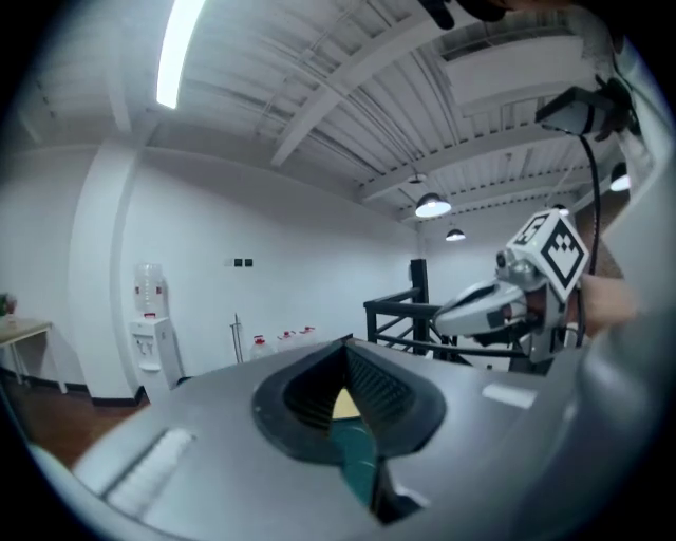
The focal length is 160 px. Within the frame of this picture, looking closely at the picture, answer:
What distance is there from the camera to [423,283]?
65.89 inches

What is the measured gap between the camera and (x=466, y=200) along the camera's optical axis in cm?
303.0

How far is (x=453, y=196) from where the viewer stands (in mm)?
3235

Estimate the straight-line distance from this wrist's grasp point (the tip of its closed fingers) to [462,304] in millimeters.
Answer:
157

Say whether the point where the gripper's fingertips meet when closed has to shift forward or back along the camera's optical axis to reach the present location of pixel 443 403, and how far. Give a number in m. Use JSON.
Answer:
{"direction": "back", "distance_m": 0.067}

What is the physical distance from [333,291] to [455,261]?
15.221 feet

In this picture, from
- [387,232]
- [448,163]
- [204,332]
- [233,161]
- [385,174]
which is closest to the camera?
[204,332]

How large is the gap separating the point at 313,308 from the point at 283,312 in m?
0.45

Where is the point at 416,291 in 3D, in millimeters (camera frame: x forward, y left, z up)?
(1566, -817, -238)

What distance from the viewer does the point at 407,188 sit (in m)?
3.11

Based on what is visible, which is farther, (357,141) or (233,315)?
(357,141)

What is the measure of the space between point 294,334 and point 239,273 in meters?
0.95

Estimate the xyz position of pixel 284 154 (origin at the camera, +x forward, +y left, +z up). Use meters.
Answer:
(1.609, 0.644, 1.356)

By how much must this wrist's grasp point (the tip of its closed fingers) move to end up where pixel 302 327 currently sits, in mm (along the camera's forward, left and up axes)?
(1936, 495, -738)

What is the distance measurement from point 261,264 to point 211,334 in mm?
928

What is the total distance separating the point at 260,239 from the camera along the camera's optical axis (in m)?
1.75

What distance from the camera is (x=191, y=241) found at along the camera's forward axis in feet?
4.04

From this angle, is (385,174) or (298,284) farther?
(385,174)

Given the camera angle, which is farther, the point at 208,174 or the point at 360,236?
the point at 360,236

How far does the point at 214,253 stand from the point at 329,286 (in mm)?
1584

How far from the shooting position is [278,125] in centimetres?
140.8

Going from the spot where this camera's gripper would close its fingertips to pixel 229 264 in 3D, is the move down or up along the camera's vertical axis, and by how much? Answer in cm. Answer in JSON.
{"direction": "up", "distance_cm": 9.3}

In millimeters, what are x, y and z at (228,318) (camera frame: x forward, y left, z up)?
(1441, 1157, -528)

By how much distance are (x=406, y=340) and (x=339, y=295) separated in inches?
69.34

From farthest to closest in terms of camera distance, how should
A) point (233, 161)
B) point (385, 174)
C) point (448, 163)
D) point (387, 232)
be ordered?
point (387, 232), point (385, 174), point (448, 163), point (233, 161)

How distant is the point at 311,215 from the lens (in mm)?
2266

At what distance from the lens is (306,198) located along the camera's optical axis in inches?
87.56
